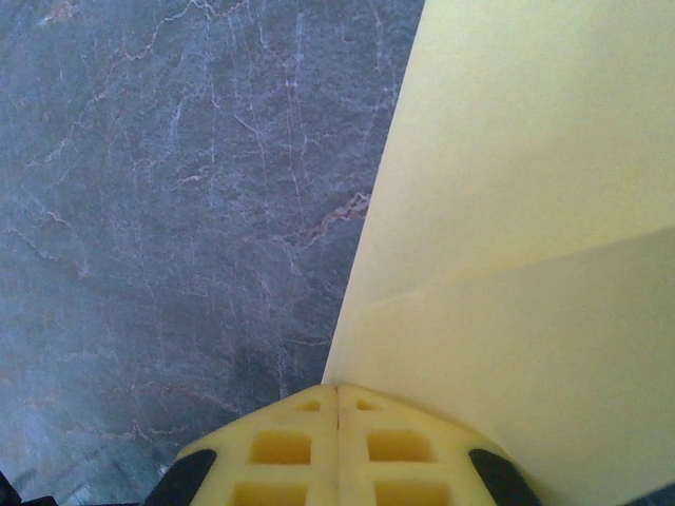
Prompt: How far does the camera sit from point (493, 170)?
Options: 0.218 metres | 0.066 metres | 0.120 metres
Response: 0.066 metres

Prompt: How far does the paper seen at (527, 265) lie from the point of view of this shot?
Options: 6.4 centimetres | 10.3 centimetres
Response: 6.4 centimetres

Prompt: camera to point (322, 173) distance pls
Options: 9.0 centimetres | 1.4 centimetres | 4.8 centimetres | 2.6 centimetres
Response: 9.0 centimetres

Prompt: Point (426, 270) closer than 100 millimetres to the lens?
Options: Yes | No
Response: Yes

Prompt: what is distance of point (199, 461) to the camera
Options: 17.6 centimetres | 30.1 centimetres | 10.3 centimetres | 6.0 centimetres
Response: 6.0 centimetres

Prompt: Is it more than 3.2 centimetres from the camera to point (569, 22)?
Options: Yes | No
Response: Yes

